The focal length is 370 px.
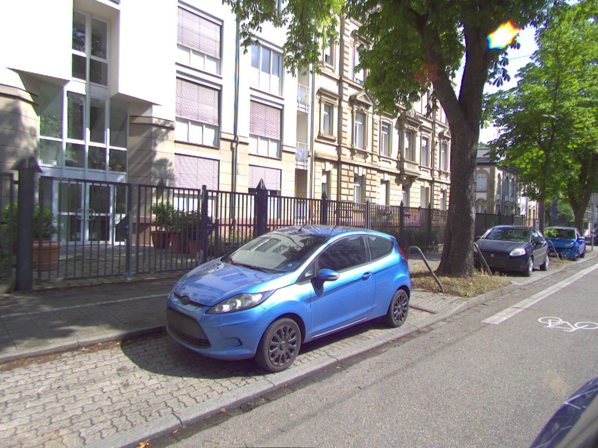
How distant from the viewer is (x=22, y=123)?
35.8 feet

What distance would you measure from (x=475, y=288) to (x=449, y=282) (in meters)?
0.54

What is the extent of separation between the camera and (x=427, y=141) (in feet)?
100

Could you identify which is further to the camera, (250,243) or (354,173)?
(354,173)

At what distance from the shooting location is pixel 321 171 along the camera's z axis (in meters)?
21.0

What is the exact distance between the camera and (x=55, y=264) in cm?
810

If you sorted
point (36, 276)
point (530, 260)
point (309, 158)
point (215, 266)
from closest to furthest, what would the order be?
point (215, 266)
point (36, 276)
point (530, 260)
point (309, 158)

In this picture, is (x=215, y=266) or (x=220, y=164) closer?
(x=215, y=266)

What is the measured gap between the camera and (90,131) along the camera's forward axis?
614 inches

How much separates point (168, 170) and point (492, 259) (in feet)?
38.2

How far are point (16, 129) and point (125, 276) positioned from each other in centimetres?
697

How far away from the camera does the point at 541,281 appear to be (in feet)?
34.6

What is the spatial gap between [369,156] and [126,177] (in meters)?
15.3

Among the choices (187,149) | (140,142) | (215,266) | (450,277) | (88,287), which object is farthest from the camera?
(187,149)

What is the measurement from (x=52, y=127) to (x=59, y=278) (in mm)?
8291

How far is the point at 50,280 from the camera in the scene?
652 centimetres

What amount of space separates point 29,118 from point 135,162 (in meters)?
3.50

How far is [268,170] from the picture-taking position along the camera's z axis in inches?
711

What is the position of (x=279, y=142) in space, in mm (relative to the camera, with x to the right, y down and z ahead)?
(-1010, -3960, 18714)

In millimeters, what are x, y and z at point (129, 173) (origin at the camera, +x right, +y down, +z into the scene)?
(-6370, -1832, 13612)

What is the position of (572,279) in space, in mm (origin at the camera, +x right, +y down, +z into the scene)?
(7917, 1529, 11241)

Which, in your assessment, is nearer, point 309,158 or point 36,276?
point 36,276

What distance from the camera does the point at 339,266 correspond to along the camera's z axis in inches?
214
